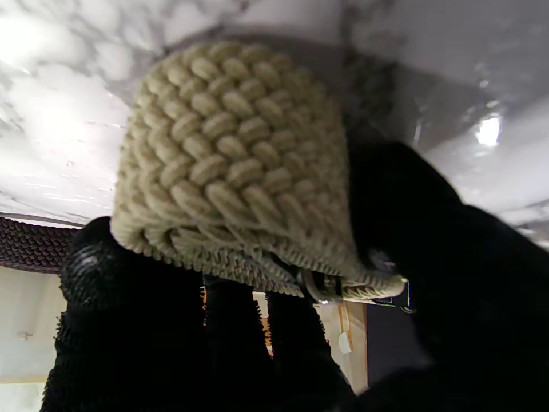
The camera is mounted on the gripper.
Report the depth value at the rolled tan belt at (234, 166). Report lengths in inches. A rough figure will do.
2 in
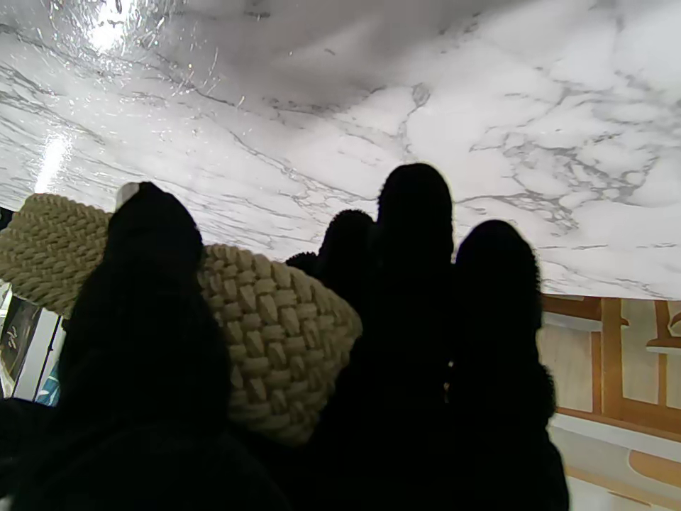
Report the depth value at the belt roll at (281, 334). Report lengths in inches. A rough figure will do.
3 in
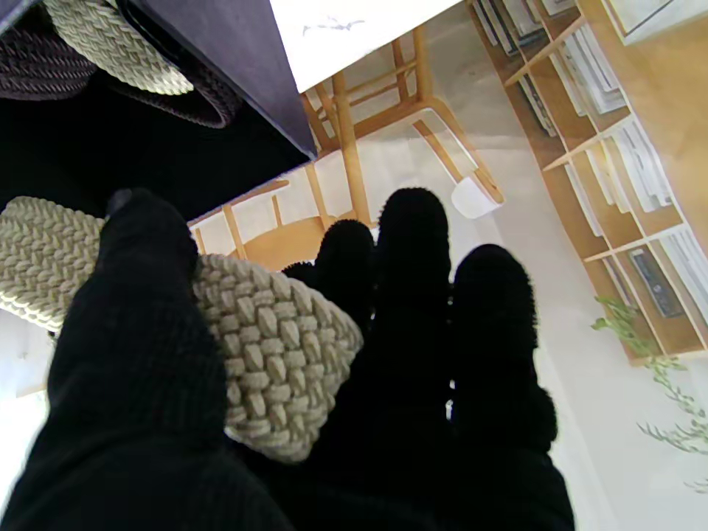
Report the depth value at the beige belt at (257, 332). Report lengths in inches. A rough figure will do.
3 in
